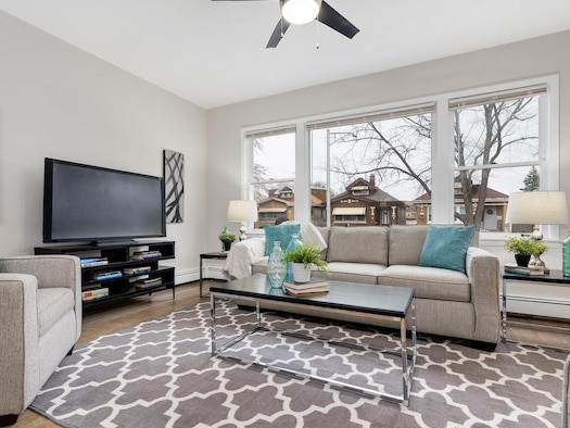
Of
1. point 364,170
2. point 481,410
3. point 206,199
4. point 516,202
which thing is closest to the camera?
point 481,410

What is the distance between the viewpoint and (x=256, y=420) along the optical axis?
4.65 ft

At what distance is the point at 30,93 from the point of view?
2854mm

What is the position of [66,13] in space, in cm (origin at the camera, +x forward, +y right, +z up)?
(270, -181, 166)

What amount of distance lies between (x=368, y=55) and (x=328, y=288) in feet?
8.49

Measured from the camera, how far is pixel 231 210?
410 cm

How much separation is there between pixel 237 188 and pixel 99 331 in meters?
2.62

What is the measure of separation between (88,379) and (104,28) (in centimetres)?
288

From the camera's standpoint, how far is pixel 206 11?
2.70 m

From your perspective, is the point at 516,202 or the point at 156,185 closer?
the point at 516,202

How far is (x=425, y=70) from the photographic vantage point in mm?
3570

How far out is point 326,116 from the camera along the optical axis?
4.10m

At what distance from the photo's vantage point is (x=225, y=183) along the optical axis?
477 centimetres

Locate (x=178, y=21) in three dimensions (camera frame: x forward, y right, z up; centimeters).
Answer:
(282, -92, 165)

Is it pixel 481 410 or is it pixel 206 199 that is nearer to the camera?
pixel 481 410

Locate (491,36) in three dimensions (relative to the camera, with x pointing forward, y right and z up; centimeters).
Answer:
(310, 190, 164)

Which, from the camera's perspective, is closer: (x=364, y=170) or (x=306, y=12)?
(x=306, y=12)

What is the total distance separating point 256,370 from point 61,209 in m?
2.21

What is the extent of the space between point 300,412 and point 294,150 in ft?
11.1

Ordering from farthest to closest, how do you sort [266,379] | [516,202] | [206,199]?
[206,199] > [516,202] > [266,379]

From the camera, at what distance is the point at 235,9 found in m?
2.66

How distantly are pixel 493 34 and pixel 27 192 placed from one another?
4427 mm

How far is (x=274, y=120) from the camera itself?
4.43 meters
